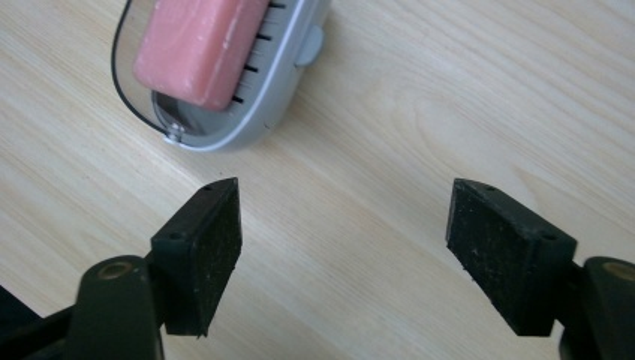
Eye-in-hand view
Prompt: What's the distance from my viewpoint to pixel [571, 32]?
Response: It's roughly 18.5 centimeters from the lens.

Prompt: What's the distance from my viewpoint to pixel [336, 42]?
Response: It's roughly 19.9 centimeters from the lens.

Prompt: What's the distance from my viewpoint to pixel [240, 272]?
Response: It's roughly 20.8 centimeters from the lens.

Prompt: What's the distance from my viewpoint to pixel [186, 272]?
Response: It's roughly 6.7 centimeters from the lens.

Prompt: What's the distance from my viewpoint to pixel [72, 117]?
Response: It's roughly 21.7 centimeters from the lens.

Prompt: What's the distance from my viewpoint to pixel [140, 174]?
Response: It's roughly 21.3 centimeters from the lens.

